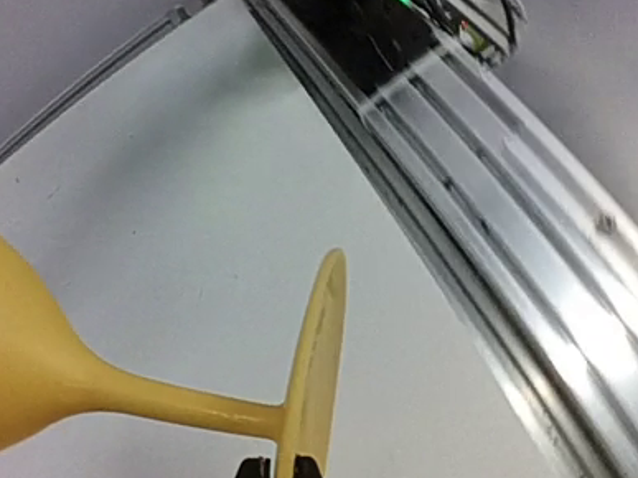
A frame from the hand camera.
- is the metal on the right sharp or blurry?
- It's blurry, with smeared highlights along the metal.
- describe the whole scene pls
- A yellow goblet-shaped object with a stem and flat round base is in the foreground, with dark gripper tips at its base at the bottom edge. Behind it is a plain white surface bordered by metal rails. At the top right there's a dark panel, some wiring and a small green light.
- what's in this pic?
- A yellow stemmed object like a toy wine glass lies sideways over a white surface, with silver metal rails on the right.
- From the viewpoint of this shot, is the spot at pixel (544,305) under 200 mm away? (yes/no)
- No.
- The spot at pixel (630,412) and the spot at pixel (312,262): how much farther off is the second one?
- Approximately 111 mm.
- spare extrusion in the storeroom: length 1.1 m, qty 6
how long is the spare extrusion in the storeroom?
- The spare extrusion is listed as 1.1 m long.
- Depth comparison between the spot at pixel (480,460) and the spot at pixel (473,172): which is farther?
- The spot at pixel (473,172).
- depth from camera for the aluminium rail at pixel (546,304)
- Approximately 305 mm.
